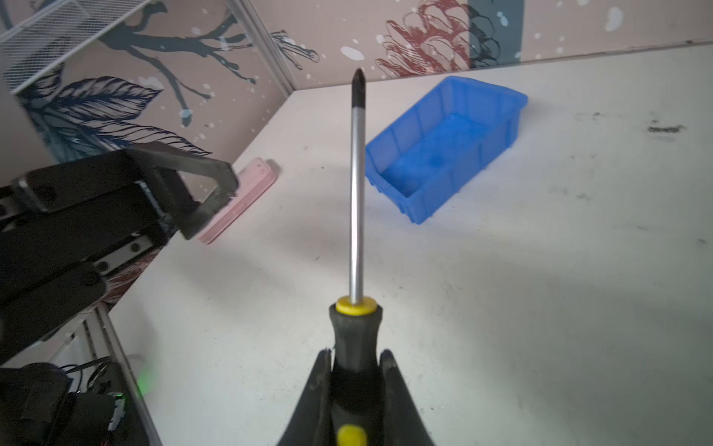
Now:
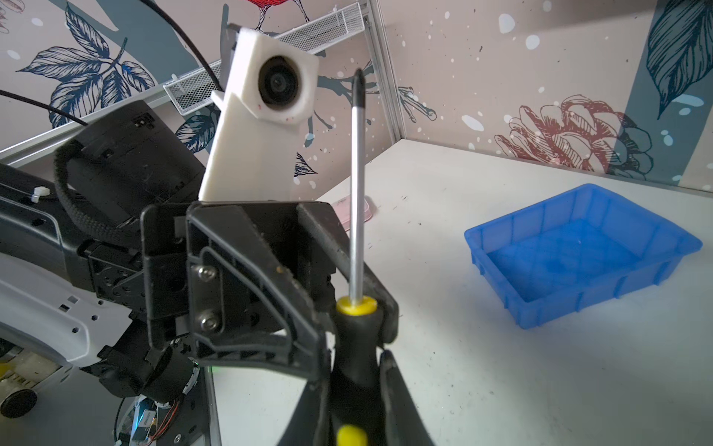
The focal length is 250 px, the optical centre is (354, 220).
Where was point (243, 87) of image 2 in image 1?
moved
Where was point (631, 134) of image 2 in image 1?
[478, 23]
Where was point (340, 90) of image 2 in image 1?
[204, 50]
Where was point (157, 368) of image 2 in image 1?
[55, 420]
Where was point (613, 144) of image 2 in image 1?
[468, 38]
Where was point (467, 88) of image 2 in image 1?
[335, 15]
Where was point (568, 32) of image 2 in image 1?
out of view
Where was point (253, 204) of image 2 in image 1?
moved
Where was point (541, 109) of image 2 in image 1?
[404, 20]
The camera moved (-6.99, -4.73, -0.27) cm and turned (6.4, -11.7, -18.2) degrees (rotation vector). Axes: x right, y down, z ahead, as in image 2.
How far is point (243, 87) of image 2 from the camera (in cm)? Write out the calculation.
Match in image 1: it moved, so can't triangulate
Depth ≈ 10.8 cm
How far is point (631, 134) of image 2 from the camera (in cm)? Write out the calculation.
Match in image 1: (478, 23)
Lens distortion: small, but non-square pixels can throw off triangulation
Depth ≈ 41.6 cm
